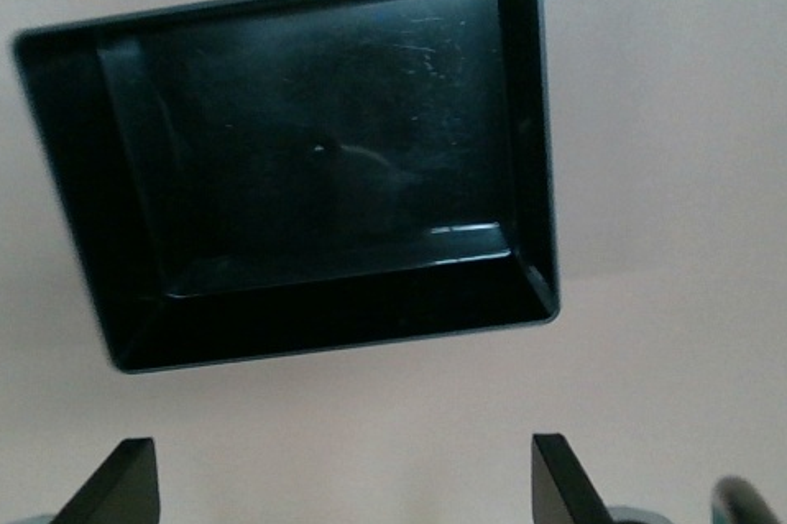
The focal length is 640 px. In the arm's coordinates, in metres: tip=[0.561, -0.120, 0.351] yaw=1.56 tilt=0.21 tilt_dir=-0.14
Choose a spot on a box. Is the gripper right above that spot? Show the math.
Box: pixel (538, 147)
Spot straight below the gripper: (380, 150)
Offset right in the picture: about 0.107 m
Offset up in the picture: about 0.016 m
Picture right, in the arm's axes = (cos(yaw), sin(yaw)) = (cos(1.56), sin(1.56)) = (0.011, 1.000)
Picture up, in the arm's axes = (-sin(yaw), cos(yaw)) = (-1.000, 0.011)
Move = offset right * picture right + offset up * picture up = 0.107 * (0.011, 1.000) + 0.016 * (-1.000, 0.011) = (-0.015, 0.107) m
New position = tip + move = (0.561, -0.120) + (-0.015, 0.107) = (0.546, -0.013) m
Distance to move = sqrt((-0.015)^2 + 0.107^2) = 0.108 m
Lined up (within 0.02 m)? 0.108 >= 0.02, so no
